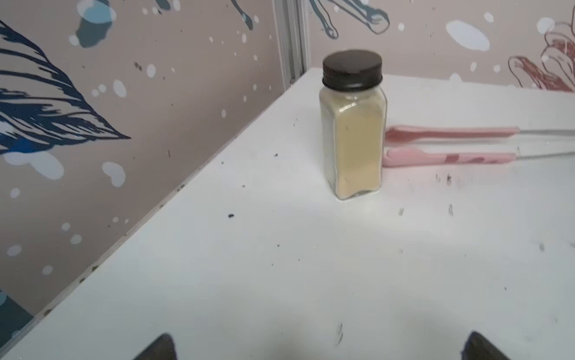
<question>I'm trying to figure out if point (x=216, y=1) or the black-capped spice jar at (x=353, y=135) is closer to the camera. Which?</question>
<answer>the black-capped spice jar at (x=353, y=135)</answer>
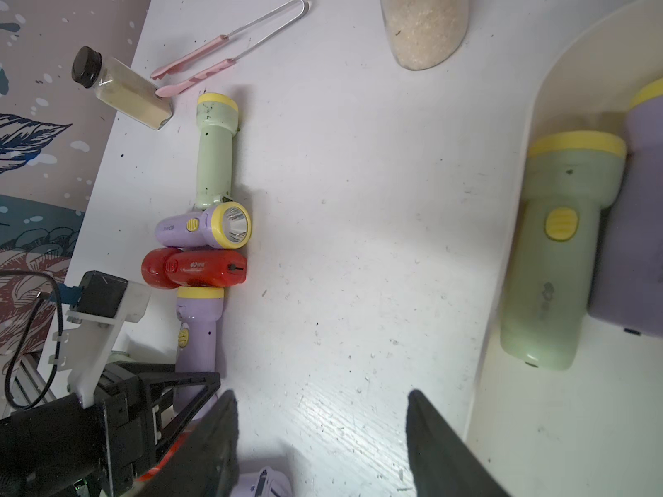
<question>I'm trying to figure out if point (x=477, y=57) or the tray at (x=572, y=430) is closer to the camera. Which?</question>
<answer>the tray at (x=572, y=430)</answer>
